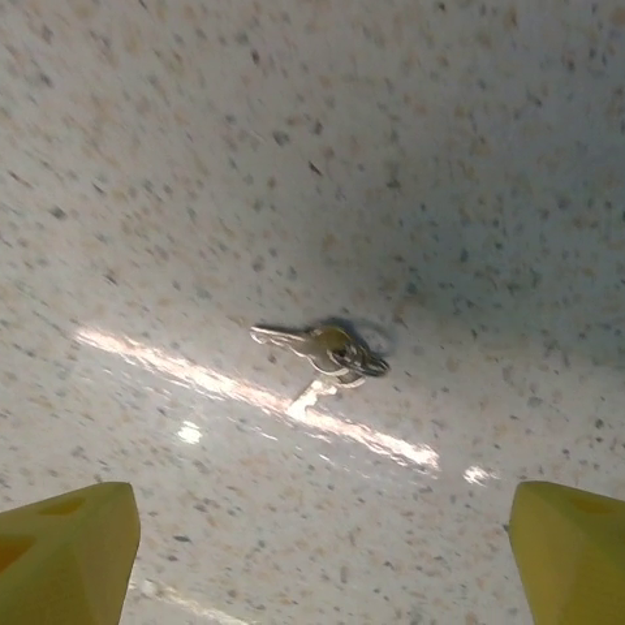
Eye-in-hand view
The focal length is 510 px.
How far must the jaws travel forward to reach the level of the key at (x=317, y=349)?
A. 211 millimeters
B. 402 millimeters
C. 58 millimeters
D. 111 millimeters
C.
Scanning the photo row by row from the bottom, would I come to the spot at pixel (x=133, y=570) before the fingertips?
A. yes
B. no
A.
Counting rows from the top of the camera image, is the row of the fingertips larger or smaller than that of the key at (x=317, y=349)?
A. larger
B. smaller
A.
